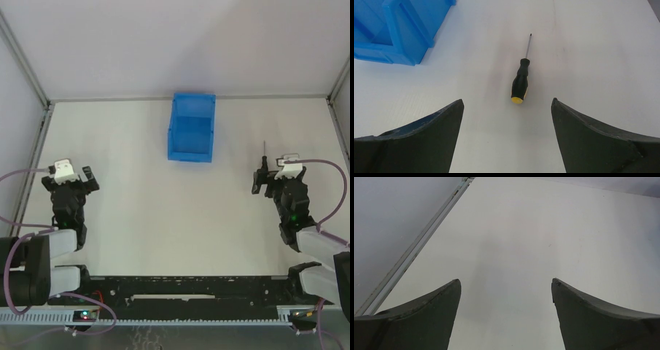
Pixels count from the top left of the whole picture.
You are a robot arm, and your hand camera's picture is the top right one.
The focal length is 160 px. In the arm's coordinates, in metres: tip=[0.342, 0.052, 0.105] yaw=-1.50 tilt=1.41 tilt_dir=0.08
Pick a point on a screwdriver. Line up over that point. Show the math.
Screwdriver: at (520, 81)
Spot straight below the gripper: (510, 129)
Offset right in the picture ≈ 0.018 m
Offset up in the picture ≈ 0.071 m
Picture right, in the arm's axes = (cos(yaw), sin(yaw)) = (cos(-1.50), sin(-1.50)) = (0.071, -0.997)
Picture up, in the arm's axes = (-sin(yaw), cos(yaw)) = (0.997, 0.071)
Move = offset right · picture right + offset up · picture up = 0.018 · (0.071, -0.997) + 0.071 · (0.997, 0.071) = (0.072, -0.013) m
Goal = tip + move = (0.342, 0.052) + (0.072, -0.013) = (0.414, 0.039) m
Distance to move = √(0.072² + (-0.013)²) = 0.073 m
Already lined up (within 0.02 m)? 0.073 ≥ 0.02, so no
